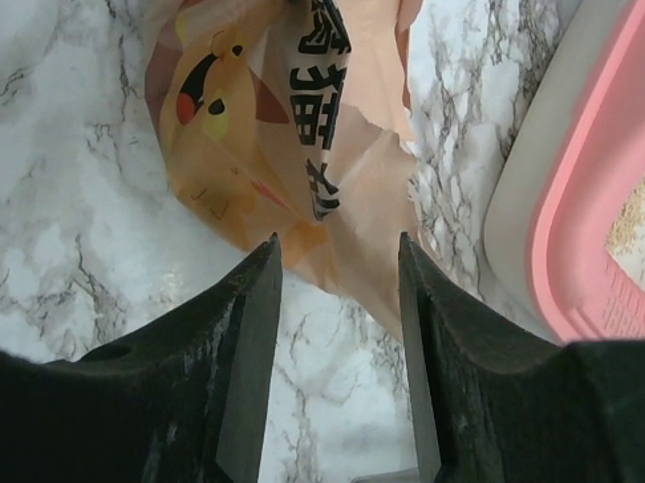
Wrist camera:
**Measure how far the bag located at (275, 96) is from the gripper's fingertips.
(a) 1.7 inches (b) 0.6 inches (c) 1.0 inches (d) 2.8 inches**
(d) 2.8 inches

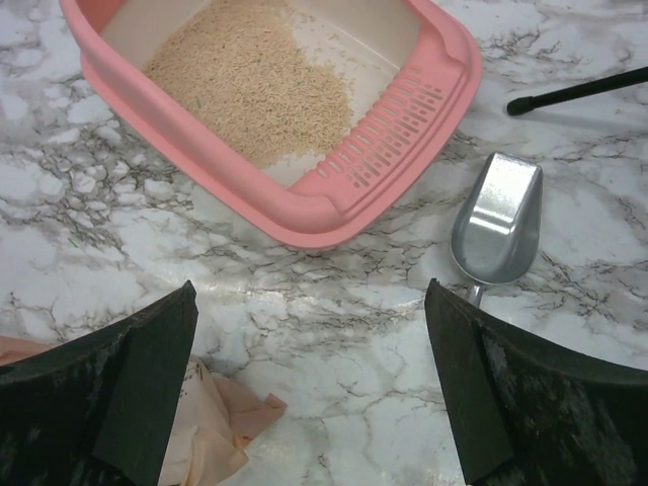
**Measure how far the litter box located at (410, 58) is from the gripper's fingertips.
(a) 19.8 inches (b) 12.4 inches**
(b) 12.4 inches

